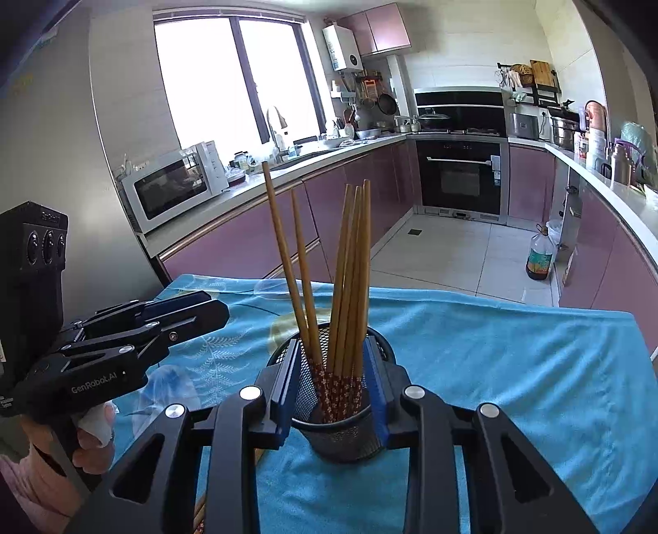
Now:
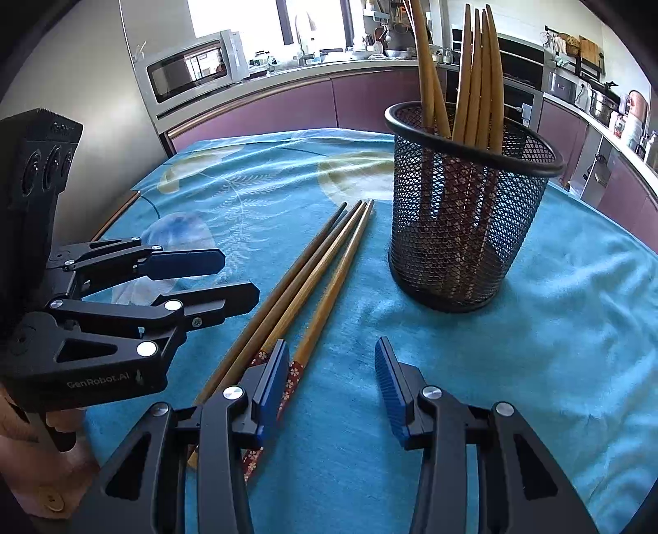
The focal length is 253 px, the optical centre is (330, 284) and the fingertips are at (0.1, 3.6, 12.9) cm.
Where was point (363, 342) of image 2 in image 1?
[285, 481]
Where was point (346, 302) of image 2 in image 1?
[277, 454]
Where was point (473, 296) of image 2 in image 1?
[359, 453]
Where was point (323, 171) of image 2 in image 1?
[273, 336]
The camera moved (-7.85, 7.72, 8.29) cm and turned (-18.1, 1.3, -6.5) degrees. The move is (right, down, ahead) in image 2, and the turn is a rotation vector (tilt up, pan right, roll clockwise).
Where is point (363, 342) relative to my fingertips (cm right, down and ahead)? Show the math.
Match in image 1: (285, 481)
Lens distortion: too large to triangulate
Estimated depth ≈ 13.4 cm
Right of the camera = (x - centre x) * depth / focal length = (363 - 330) * 13.4 / 253 = 1.7 cm
Down from the camera = (y - centre y) * depth / focal length = (342 - 284) * 13.4 / 253 = 3.1 cm
From the fingertips = (right, down, depth) - fingertips = (1.7, 3.1, 13.4) - (0.1, 3.6, 12.9) = (1.6, -0.5, 0.5) cm
Would the fingertips close on that exact spot? maybe
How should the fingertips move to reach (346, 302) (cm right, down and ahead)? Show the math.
Match in image 1: (277, 454)
Lens distortion: too large to triangulate
Estimated depth ≈ 15.1 cm
Right of the camera = (x - centre x) * depth / focal length = (346 - 330) * 15.1 / 253 = 1.0 cm
Down from the camera = (y - centre y) * depth / focal length = (302 - 284) * 15.1 / 253 = 1.1 cm
From the fingertips = (right, down, depth) - fingertips = (1.0, 1.1, 15.1) - (0.1, 3.6, 12.9) = (0.9, -2.5, 2.2) cm
Would the fingertips close on that exact spot? no
